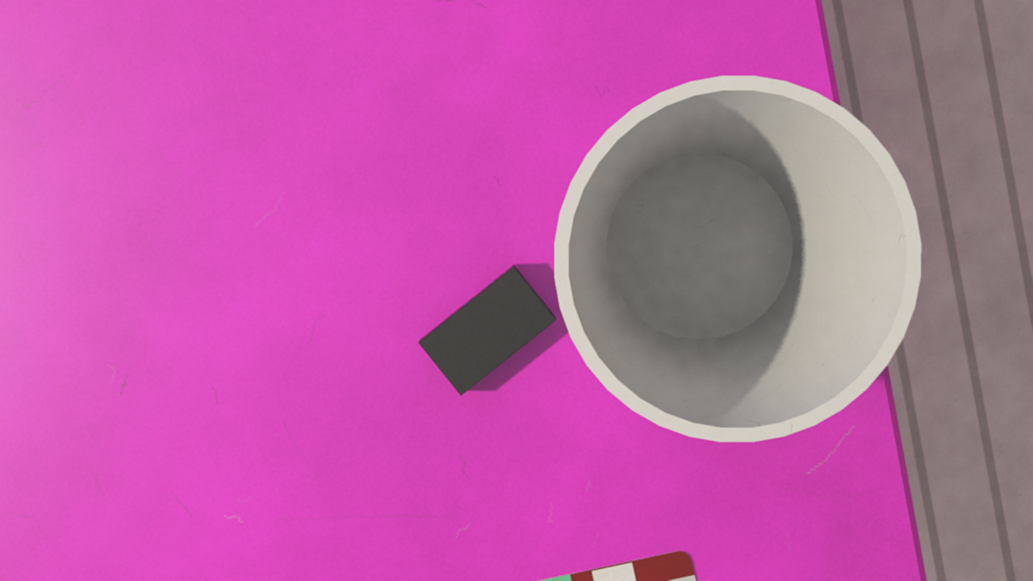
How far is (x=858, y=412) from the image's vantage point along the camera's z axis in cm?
46.7

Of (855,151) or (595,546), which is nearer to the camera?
(855,151)

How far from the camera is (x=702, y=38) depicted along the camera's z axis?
0.462 metres

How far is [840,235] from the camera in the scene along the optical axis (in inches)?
16.53

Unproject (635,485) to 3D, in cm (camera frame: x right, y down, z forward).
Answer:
(3.1, 5.1, 46.9)

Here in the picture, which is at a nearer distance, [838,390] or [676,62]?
[838,390]

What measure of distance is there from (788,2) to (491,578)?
16.8 centimetres

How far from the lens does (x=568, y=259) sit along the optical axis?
1.235 ft

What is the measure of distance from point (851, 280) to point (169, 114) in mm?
180

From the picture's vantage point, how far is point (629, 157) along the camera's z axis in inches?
16.28

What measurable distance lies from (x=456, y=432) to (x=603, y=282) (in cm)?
6.1

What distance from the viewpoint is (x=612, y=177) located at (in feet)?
1.367

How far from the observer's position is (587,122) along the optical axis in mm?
463

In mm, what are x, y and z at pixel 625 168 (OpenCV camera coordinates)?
(26, -29, 425)

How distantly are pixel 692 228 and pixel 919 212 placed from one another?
0.680m

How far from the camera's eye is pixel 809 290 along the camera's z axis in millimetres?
440

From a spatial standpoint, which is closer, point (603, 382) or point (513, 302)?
point (603, 382)

